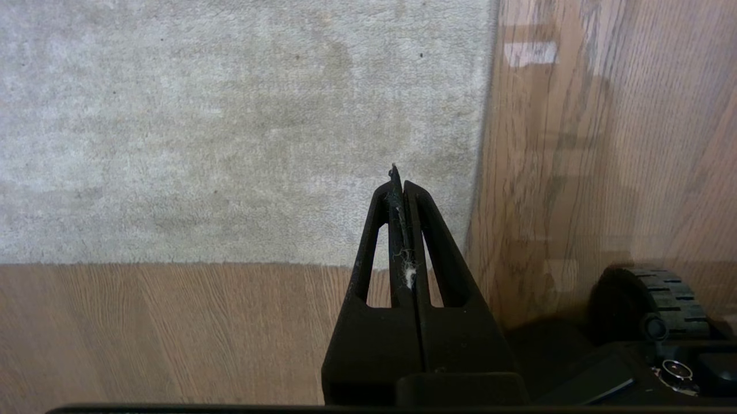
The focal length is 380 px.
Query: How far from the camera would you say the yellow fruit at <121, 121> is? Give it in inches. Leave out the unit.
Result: Not in the image.
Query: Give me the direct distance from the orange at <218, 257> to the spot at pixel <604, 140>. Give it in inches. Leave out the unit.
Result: Not in the image.
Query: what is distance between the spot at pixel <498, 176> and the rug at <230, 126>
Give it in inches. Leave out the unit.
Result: 13.5
